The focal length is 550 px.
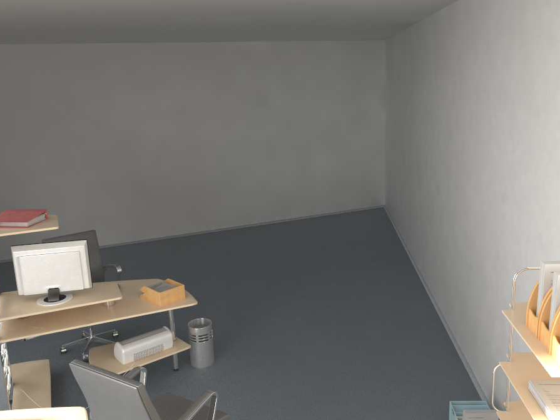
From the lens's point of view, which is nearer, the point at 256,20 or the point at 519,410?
the point at 519,410

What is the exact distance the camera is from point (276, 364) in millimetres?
4798

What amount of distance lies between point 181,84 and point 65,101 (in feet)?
5.55

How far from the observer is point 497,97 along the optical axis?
3703mm

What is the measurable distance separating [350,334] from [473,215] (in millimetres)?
1717

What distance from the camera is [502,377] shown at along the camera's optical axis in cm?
374

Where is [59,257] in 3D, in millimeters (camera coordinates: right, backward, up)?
(-1591, -4019, -342)

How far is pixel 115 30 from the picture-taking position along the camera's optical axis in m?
6.20

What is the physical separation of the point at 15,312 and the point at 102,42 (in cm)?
507

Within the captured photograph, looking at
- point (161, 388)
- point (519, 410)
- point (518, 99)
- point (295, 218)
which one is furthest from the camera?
point (295, 218)

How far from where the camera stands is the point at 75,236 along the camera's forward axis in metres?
5.26

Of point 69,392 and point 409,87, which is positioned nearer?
point 69,392

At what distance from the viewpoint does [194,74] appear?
850cm

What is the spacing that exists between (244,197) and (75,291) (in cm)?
516

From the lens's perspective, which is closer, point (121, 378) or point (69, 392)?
point (121, 378)

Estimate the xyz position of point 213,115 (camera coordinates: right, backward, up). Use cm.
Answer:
(-105, -875, 149)

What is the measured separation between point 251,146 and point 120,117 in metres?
2.12

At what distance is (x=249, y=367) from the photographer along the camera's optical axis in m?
4.78

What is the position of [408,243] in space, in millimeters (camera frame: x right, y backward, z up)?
(1782, -7692, -469)

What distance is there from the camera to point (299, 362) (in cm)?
482

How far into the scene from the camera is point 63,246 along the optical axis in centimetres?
403

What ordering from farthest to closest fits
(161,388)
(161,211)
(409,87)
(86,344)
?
(161,211), (409,87), (86,344), (161,388)

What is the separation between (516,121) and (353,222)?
6021mm
